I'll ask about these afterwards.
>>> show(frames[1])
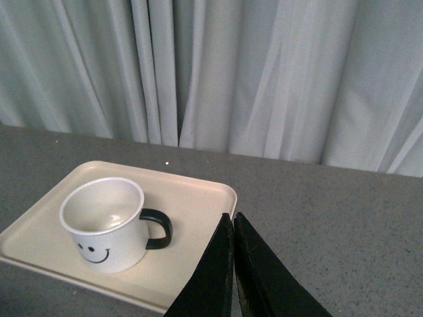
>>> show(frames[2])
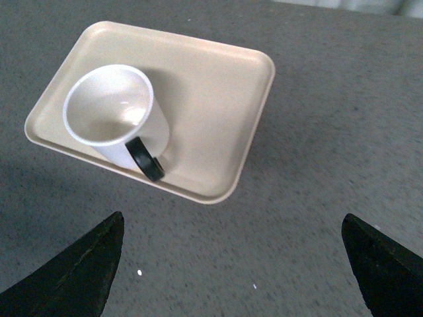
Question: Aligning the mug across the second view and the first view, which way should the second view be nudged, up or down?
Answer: down

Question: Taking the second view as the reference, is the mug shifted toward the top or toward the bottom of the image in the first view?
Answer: toward the bottom

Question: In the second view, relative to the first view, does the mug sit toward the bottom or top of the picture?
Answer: top

